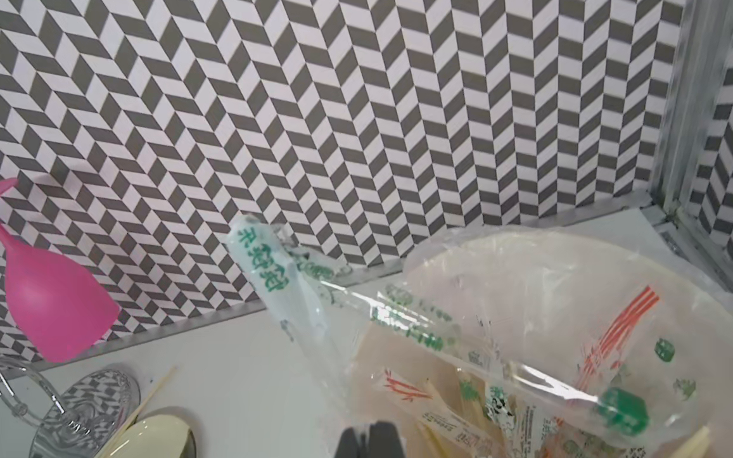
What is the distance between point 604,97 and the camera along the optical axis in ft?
1.410

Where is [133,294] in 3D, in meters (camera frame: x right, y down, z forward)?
(-0.329, 0.086, 0.585)

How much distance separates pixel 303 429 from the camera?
479 mm

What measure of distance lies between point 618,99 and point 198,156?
0.430 metres

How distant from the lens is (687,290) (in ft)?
0.675

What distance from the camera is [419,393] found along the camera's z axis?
9.58 inches

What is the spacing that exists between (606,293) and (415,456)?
0.423 feet

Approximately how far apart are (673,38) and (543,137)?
0.130m

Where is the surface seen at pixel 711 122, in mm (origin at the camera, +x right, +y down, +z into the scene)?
(330, -98, 424)

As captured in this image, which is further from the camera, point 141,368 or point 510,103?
point 141,368

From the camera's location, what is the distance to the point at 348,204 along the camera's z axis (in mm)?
497

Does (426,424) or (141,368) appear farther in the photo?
(141,368)

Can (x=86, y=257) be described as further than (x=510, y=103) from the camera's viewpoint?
Yes

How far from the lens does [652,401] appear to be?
0.719ft

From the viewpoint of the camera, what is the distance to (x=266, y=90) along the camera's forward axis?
1.302 ft

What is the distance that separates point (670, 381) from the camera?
213mm

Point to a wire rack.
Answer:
(80, 424)

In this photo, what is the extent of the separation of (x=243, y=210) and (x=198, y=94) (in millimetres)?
143
